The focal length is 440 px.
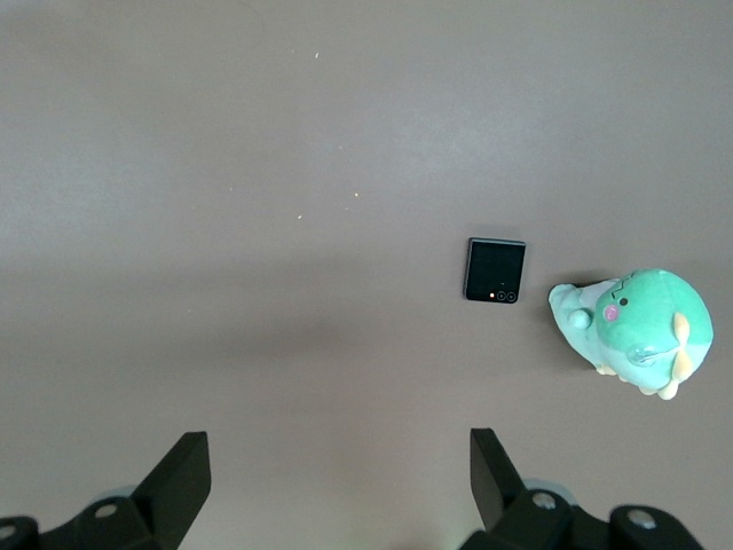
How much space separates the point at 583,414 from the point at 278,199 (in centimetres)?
52.2

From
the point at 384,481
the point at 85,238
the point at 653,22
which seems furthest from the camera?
the point at 384,481

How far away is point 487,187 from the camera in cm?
57.5

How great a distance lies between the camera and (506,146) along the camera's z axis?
564mm

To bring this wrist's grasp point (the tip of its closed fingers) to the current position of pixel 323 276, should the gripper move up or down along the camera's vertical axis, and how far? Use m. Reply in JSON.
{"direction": "up", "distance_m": 0.060}

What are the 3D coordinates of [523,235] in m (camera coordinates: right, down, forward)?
(0.204, -0.055, 0.585)

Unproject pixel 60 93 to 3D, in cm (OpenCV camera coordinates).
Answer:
(-40.3, -23.9, 57.2)

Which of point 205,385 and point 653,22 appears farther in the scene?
point 205,385

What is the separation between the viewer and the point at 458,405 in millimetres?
634

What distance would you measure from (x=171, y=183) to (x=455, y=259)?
15.46 inches

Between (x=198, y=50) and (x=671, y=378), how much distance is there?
0.655m

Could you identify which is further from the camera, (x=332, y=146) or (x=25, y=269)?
(x=25, y=269)

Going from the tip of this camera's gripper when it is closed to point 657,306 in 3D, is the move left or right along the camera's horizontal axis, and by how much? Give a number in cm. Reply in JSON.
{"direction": "right", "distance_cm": 29.1}

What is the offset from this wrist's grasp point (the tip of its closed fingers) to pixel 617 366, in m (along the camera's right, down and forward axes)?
(0.274, 0.035, 0.303)

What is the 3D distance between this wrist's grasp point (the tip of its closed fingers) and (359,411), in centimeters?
49.7

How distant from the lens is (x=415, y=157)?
1.876 feet

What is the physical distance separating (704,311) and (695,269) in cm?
19.1

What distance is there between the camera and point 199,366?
637 millimetres

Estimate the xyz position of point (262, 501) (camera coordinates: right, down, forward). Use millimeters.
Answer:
(-163, 344, 675)

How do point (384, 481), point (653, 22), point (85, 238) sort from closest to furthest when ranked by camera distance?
point (653, 22)
point (85, 238)
point (384, 481)

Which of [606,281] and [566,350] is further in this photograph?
[566,350]

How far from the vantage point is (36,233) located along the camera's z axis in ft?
1.996

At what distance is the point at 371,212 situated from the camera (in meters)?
0.587

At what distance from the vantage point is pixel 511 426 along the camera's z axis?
2.091 feet

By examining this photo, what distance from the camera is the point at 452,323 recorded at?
2.008ft

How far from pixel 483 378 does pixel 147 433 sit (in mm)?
505

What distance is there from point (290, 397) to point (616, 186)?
1.731 ft
